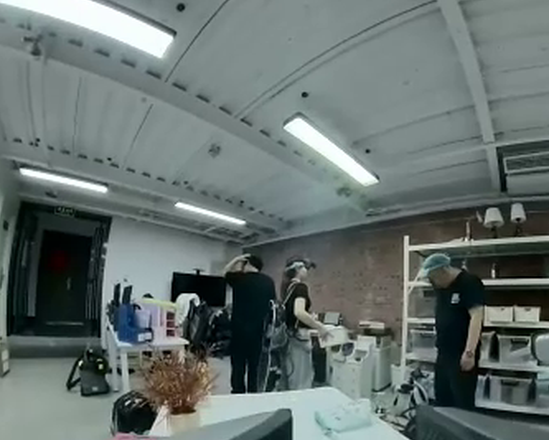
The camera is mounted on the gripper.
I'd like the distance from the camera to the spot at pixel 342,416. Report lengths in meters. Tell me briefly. Maybe 0.57 m.
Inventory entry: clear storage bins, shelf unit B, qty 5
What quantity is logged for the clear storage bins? The entry logs 5 clear storage bins.
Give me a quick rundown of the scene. It's an indoor workspace with a brick wall at the back, white shelving holding bins on the right, and a dark doorway on the left. Three people in dark tops are standing around the room. A white table with a dried reddish plant is in the foreground.
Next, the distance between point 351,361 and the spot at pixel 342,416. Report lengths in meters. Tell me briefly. Best guess: 2.09 m.
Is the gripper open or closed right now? Can't tell, no gripper jaws are clearly visible in this view.
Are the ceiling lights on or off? They're on.
